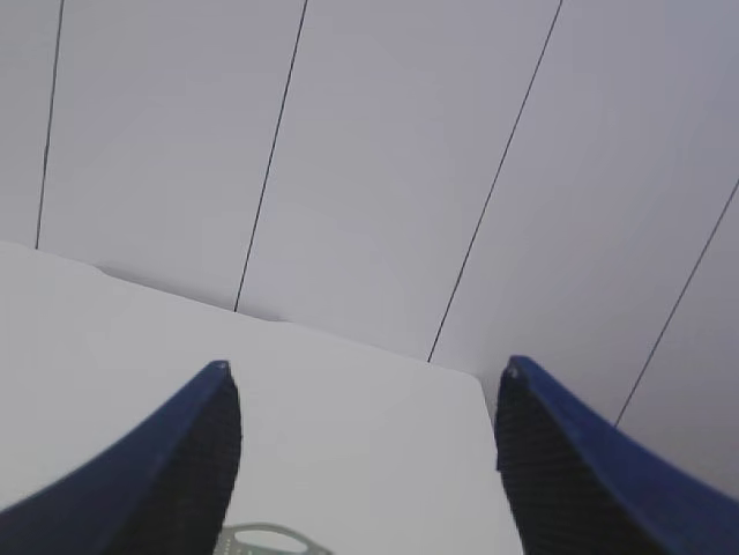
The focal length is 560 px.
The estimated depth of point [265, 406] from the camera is 85.2 cm.
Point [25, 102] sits 101.0 cm from the camera.
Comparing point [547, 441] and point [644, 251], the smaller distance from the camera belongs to point [547, 441].
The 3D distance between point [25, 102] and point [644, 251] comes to 112.6 cm.
